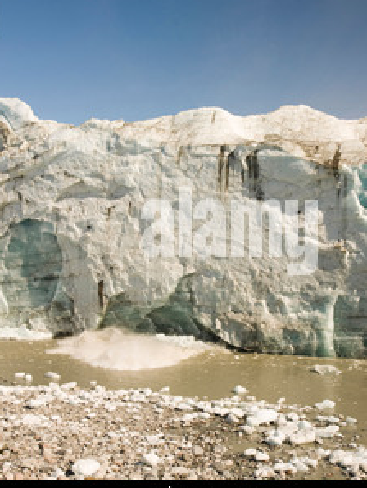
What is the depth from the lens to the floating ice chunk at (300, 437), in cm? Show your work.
Edges: (288, 440), (315, 435)
Actual size across the view: about 32.7 cm
Apparent size = sqrt((315 - 288)^2 + (440 - 435)^2) = 27 px
Focal length: about 450 px
Depth = focal length * actual size / apparent size = 450 * 32.7 / 27 = 545.0 cm
